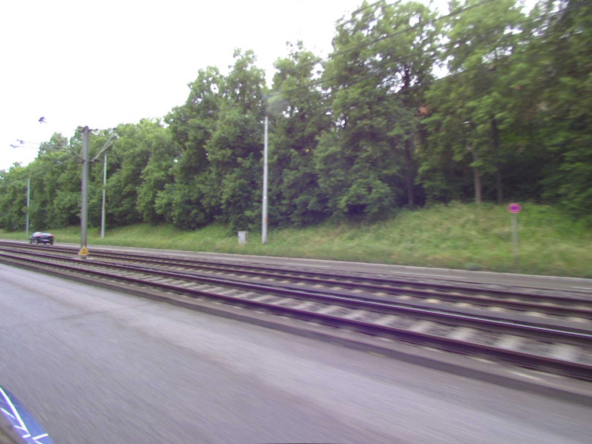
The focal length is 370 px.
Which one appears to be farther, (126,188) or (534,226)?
(126,188)

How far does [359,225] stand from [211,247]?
521 inches

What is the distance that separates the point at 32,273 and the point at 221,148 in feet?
74.8

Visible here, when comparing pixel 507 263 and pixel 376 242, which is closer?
pixel 507 263

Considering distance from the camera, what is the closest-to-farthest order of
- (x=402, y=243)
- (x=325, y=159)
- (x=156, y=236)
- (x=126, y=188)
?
(x=402, y=243), (x=325, y=159), (x=156, y=236), (x=126, y=188)

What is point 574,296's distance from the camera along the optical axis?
338 inches

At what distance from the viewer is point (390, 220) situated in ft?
79.9

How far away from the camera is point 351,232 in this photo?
2475 centimetres

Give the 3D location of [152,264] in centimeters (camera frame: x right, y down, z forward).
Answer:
(-658, 190, 1713)

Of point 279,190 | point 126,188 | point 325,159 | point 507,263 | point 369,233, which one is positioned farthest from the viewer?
point 126,188

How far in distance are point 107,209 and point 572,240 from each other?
167 feet

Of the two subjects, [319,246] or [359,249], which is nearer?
[359,249]

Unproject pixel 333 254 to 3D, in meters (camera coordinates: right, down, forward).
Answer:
(2.27, 1.88, 22.36)

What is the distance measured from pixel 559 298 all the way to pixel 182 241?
3224cm

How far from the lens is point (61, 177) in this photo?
6265cm

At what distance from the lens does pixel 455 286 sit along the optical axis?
10.2 metres

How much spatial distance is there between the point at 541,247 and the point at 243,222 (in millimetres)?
22544

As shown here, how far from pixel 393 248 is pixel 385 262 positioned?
1098mm

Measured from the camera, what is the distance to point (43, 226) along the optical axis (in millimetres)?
70272

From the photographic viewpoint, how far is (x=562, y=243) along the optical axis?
1640 centimetres

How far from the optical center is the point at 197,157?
127ft

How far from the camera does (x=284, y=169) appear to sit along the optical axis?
31.5m

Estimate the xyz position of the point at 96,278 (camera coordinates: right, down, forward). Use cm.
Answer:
(-645, 176, 1204)
